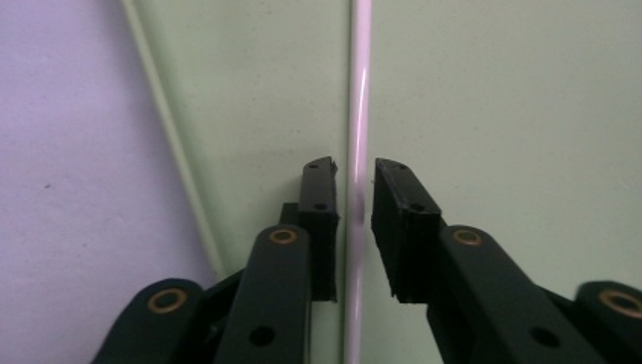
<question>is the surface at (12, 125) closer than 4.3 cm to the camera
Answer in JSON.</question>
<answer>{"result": false}</answer>
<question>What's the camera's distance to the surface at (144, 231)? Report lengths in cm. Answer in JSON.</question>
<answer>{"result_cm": 9.4}</answer>
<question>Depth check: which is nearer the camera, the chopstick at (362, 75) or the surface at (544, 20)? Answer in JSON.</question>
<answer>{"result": "chopstick at (362, 75)"}</answer>
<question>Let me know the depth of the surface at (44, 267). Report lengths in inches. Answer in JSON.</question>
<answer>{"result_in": 3.4}</answer>
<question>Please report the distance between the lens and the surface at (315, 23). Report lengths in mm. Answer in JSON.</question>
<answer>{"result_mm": 116}</answer>
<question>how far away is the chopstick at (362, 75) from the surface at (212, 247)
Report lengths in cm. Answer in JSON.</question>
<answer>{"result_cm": 7.8}</answer>
